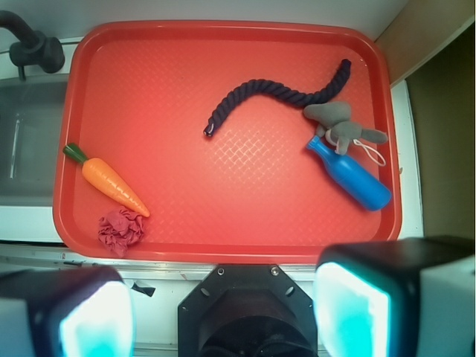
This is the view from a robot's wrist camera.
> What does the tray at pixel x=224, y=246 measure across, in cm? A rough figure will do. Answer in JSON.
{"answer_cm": 41}
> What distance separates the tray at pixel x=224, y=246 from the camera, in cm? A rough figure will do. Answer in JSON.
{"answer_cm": 28}
